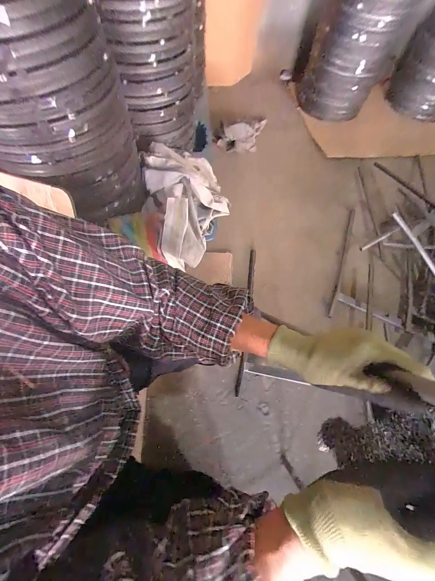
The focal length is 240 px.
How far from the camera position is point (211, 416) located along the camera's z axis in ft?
2.544

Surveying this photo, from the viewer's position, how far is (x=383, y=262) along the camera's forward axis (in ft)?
3.314

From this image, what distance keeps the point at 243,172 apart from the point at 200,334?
138.8 cm

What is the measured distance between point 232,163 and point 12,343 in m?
1.472

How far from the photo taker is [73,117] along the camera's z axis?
1.846 ft

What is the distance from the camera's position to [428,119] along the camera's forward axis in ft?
5.038

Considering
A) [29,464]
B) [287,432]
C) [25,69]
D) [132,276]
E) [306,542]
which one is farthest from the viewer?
[287,432]

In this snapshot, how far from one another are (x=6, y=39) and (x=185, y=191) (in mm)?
533

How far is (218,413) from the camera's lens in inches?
30.99

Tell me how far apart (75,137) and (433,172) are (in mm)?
1917

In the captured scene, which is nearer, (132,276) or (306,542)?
(306,542)

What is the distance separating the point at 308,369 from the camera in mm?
281

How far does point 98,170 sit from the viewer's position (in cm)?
67.8

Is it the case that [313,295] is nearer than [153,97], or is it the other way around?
[153,97]

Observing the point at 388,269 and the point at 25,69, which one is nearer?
the point at 25,69

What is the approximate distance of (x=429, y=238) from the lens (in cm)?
101.4

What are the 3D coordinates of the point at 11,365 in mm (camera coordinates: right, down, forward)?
(-178, 64, 210)

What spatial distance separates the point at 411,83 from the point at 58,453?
2122 mm

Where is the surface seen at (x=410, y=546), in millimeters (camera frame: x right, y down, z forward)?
(133, 176, 167)

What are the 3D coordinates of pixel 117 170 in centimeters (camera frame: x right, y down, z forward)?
(-29.8, -35.5, 72.3)

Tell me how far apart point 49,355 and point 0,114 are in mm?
589

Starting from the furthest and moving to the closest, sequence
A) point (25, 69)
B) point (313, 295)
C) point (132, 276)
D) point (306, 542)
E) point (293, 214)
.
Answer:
point (293, 214), point (313, 295), point (25, 69), point (132, 276), point (306, 542)

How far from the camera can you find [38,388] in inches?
9.17
